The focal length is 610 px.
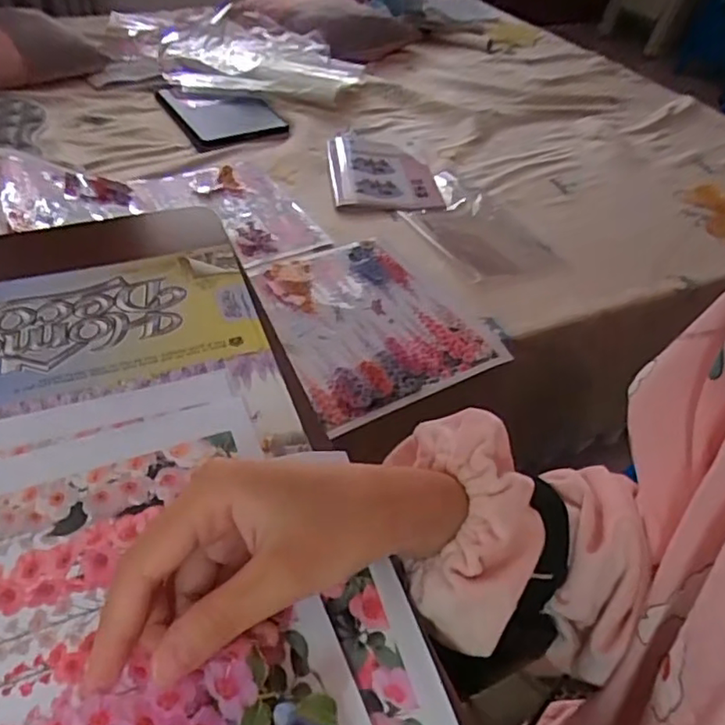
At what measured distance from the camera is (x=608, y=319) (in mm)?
940

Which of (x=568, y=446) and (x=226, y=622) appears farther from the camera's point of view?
(x=568, y=446)

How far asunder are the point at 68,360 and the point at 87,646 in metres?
0.17

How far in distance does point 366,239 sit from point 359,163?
327 millimetres

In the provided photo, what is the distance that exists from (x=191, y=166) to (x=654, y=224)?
935 mm

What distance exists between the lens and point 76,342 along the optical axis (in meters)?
0.34

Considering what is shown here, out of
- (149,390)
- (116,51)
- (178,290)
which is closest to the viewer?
(149,390)

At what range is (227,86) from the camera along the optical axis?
1525 millimetres

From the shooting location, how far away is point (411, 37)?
209.4 cm

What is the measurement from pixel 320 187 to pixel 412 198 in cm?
18.5

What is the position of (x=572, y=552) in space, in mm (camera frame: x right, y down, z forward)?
(96, 87, 279)

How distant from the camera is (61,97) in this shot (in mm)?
1368

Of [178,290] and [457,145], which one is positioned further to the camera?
[457,145]

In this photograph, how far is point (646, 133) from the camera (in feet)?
5.01

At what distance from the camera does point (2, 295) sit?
366mm

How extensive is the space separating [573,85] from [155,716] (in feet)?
6.59

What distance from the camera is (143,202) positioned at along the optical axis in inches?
43.32

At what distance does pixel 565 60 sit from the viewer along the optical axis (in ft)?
6.60

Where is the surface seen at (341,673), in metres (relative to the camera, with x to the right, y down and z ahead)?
(-0.007, 0.110, 0.213)

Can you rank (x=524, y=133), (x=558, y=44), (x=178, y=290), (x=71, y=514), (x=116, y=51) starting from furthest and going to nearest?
(x=558, y=44), (x=116, y=51), (x=524, y=133), (x=178, y=290), (x=71, y=514)

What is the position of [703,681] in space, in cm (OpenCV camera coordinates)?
(12.1, 11.4, 21.6)

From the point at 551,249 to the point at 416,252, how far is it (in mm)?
254

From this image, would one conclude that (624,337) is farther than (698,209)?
No
